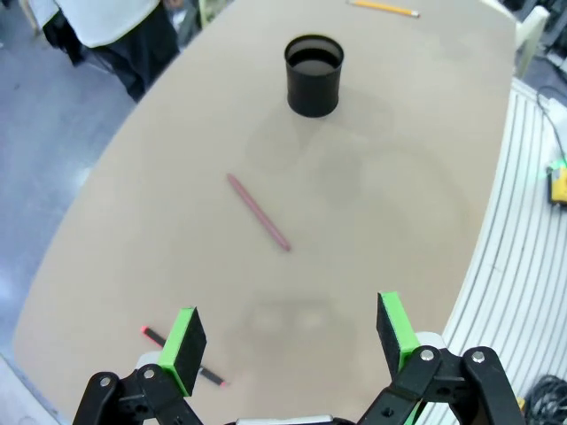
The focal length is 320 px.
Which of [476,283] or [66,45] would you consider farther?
[66,45]

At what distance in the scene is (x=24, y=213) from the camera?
5.159 feet

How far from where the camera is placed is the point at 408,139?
18.25 inches

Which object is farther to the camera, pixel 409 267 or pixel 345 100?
pixel 345 100

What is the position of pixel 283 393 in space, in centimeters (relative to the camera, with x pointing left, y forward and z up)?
(0.2, 37.6, -22.9)

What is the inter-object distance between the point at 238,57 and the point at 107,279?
1.437 feet

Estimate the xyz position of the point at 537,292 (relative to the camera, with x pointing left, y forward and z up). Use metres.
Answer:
(-0.517, 0.501, -0.153)

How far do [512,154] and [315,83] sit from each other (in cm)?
50.5

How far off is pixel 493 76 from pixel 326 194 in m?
0.429

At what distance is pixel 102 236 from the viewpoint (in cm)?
45.3

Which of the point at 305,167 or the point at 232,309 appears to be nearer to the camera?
the point at 232,309

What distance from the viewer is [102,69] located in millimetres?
1830

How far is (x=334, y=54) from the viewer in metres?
0.413

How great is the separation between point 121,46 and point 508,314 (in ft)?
4.134

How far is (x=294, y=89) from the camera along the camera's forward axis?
17.16 inches

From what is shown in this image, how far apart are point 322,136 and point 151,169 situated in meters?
0.275

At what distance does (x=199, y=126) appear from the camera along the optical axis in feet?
1.618

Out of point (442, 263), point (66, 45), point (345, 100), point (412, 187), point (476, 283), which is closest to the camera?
point (442, 263)

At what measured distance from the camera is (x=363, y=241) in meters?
0.426

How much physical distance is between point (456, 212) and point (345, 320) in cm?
22.5

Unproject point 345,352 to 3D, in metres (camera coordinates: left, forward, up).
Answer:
(-0.078, 0.386, -0.174)

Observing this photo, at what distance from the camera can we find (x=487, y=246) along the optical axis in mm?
539

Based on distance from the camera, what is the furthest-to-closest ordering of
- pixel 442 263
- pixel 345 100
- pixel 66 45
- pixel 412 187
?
1. pixel 66 45
2. pixel 345 100
3. pixel 412 187
4. pixel 442 263
